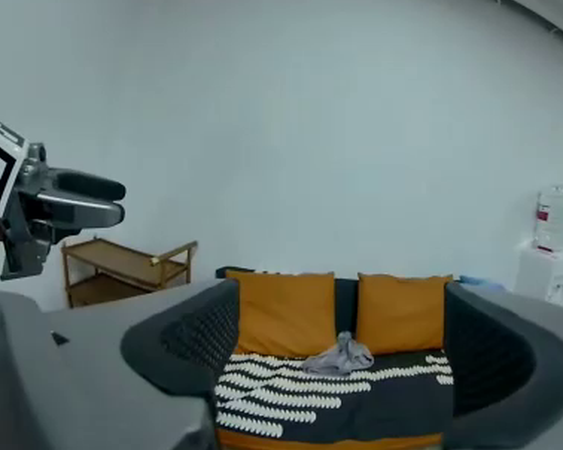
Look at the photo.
[INFO] shallower of the shorts at (341, 356) and the spot at (285, 274): the shorts at (341, 356)
[INFO] more distant: the spot at (285, 251) or the spot at (149, 285): the spot at (285, 251)
[INFO] depth to the spot at (172, 152): 1.26 m
[INFO] the spot at (164, 87) depth: 1.18 m
[INFO] the spot at (370, 262) depth (from camera): 1.24 m
